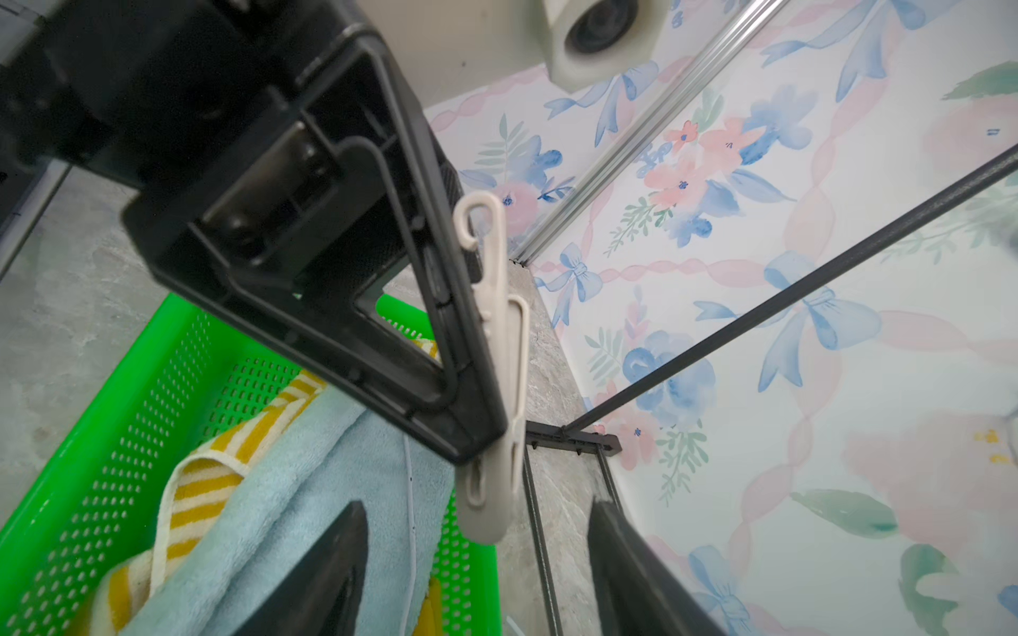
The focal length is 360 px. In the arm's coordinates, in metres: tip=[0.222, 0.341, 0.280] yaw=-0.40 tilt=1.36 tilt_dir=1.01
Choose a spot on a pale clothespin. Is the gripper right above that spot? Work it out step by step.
Pale clothespin: at (507, 380)
Spot straight below the gripper: (489, 521)
Error right in the picture ≈ -0.018 m (measured parallel to the ground, though from here the point appears right of the landing spot)
Error up in the picture ≈ 0.016 m
Picture right, in the arm's axes = (cos(yaw), sin(yaw)) = (cos(-0.40), sin(-0.40)) = (0.921, -0.389)
Picture up, in the arm's axes = (-sin(yaw), cos(yaw)) = (0.389, 0.921)
Move = error right × picture right + error up × picture up = -0.018 × (0.921, -0.389) + 0.016 × (0.389, 0.921) = (-0.010, 0.022) m
New position = tip + move = (0.222, 0.341) + (-0.010, 0.022) = (0.212, 0.363) m
Distance to move = √((-0.010)² + 0.022²) = 0.024 m
Lined up (within 0.02 m)? 0.024 ≥ 0.02, so no
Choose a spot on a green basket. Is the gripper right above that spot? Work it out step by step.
Green basket: at (139, 396)
Spot straight below the gripper: (489, 521)
Error right in the picture ≈ -0.117 m
Error up in the picture ≈ 0.084 m
Picture right, in the arm's axes = (cos(yaw), sin(yaw)) = (cos(-0.40), sin(-0.40)) = (0.921, -0.389)
Picture up, in the arm's axes = (-sin(yaw), cos(yaw)) = (0.389, 0.921)
Move = error right × picture right + error up × picture up = -0.117 × (0.921, -0.389) + 0.084 × (0.389, 0.921) = (-0.075, 0.123) m
New position = tip + move = (0.222, 0.341) + (-0.075, 0.123) = (0.147, 0.464) m
Distance to move = √((-0.075)² + 0.123²) = 0.144 m
Lined up (within 0.02 m)? 0.144 ≥ 0.02, so no
